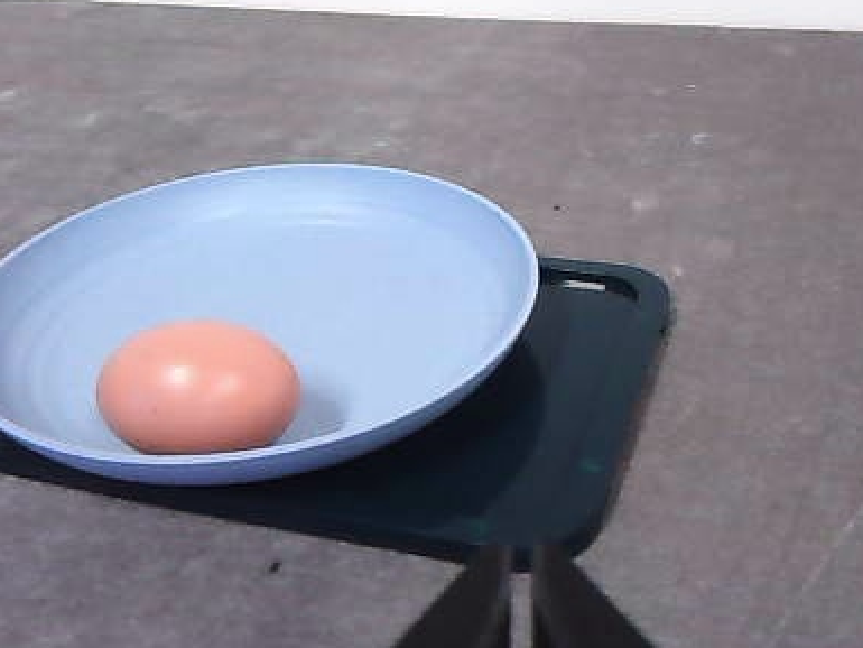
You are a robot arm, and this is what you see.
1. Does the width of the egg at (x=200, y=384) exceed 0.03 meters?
Yes.
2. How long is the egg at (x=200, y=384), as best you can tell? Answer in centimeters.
5.9 centimeters.
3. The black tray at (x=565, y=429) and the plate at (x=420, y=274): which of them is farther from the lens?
The plate.
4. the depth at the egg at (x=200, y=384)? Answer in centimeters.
28.8 centimeters.
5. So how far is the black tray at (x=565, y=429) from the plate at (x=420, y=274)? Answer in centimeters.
10.4 centimeters.
